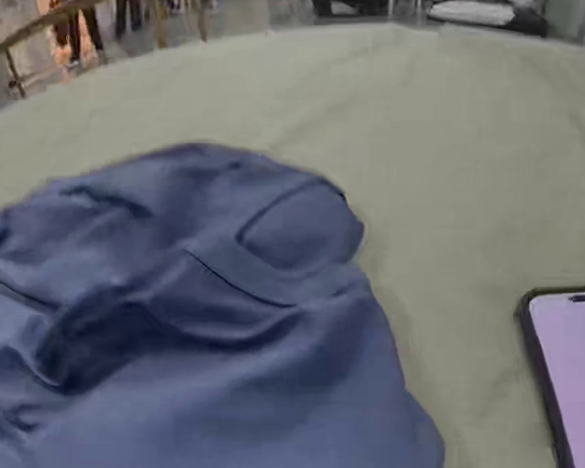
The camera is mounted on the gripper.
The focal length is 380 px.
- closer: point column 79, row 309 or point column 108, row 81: point column 79, row 309
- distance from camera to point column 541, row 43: 63.8 centimeters
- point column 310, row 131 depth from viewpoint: 36.0 centimeters
